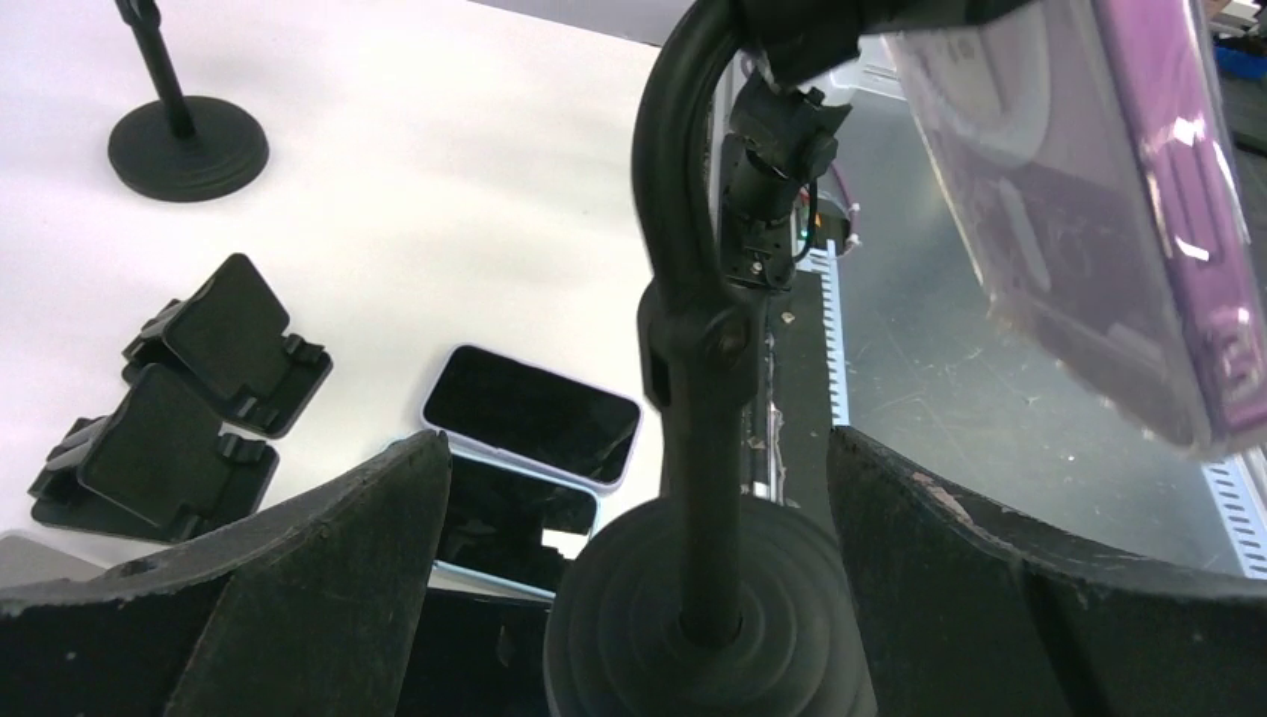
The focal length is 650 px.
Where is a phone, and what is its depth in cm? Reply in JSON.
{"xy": [513, 411], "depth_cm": 45.8}
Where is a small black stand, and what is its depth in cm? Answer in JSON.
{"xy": [187, 141], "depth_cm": 51.9}
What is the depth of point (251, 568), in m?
0.07
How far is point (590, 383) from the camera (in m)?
0.49
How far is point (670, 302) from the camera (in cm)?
10.5
